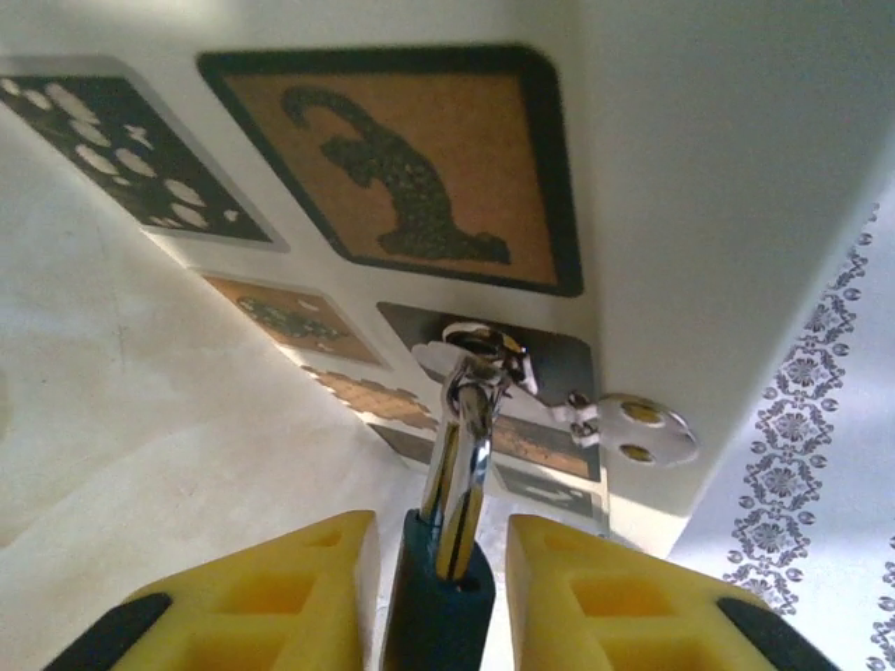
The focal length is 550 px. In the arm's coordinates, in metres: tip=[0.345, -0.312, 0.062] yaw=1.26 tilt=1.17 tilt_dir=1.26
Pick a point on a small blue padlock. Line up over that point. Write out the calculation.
Small blue padlock: pixel (437, 612)
Where the gripper would land: (234, 470)
Offset right in the picture: about -0.016 m (measured in the arm's xy plane; from this camera angle, the point appears right of the landing spot)
Offset up in the picture: about 0.004 m
Picture right, in the arm's axes = (cos(yaw), sin(yaw)) = (cos(1.26), sin(1.26)) = (0.306, 0.952)
Picture up, in the arm's axes = (-sin(yaw), cos(yaw)) = (-0.952, 0.306)
Move = offset right * picture right + offset up * picture up = -0.016 * (0.306, 0.952) + 0.004 * (-0.952, 0.306) = (-0.009, -0.014) m
Target = tip + move = (0.345, -0.312) + (-0.009, -0.014) = (0.336, -0.326) m
Distance to move = sqrt((-0.009)^2 + (-0.014)^2) = 0.017 m
Lined up already (within 0.02 m)? 0.017 < 0.02, so yes
